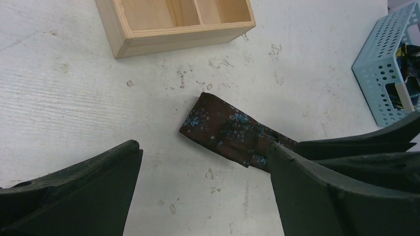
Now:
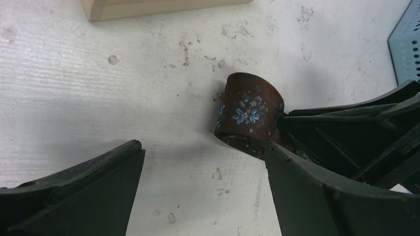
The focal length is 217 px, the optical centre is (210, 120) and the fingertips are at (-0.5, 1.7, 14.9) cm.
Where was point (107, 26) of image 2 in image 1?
[126, 61]
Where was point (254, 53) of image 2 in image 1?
[235, 78]
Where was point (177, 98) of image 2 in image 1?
[176, 112]
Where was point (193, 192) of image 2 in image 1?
[189, 188]
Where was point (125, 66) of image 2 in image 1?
[138, 88]
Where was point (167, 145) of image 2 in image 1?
[168, 148]
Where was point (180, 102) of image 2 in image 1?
[178, 115]
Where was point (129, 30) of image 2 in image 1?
[141, 63]
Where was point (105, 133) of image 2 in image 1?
[122, 137]
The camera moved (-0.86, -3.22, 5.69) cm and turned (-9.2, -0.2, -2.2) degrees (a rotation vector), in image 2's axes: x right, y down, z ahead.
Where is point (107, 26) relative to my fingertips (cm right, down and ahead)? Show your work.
Same point in image 1: (126, 61)
Lens distortion: small
With the camera's turn undone = (126, 61) rotated by (9.2, 0.2, 2.2) degrees = (125, 18)
Disparity in x = 125 - 107 = 18 px
Pixels from centre = 125 - 210 = -85 px
Depth = (focal length * move right - pixels from centre * move ahead) / disparity = (217 * (-0.86) - (-85) * 5.69) / 18 = (-186.62 - (-483.65)) / 18 = 297.03 / 18 = 16.5 cm
Right of the camera ≈ -7.9 cm
Down from the camera ≈ -7.3 cm
From the fingertips = (right, down, depth) - fingertips = (-7.9, -7.3, 16.5) - (-0.5, 1.7, 14.9) = (-7.4, -9.0, 1.6) cm
Would closing now pinch that exact spot? no
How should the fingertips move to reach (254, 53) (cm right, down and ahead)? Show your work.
Same point in image 1: (235, 78)
Lens distortion: small
With the camera's turn undone = (235, 78) rotated by (9.2, 0.2, 2.2) degrees = (239, 41)
Disparity in x = 239 - 254 = -15 px
Pixels from centre = 239 - 210 = 29 px
Depth = (focal length * move right - pixels from centre * move ahead) / disparity = (217 * (-0.86) - 29 * 5.69) / (-15) = (-186.62 - 165.01) / (-15) = -351.63 / (-15) = 23.4 cm
Right of the camera = (x - centre x) * depth / focal length = (254 - 210) * 23.4 / 217 = 4.7 cm
Down from the camera = (y - centre y) * depth / focal length = (53 - 120) * 23.4 / 217 = -7.2 cm
From the fingertips = (right, down, depth) - fingertips = (4.7, -7.2, 23.4) - (-0.5, 1.7, 14.9) = (5.2, -8.9, 8.5) cm
Would closing now pinch that exact spot? no
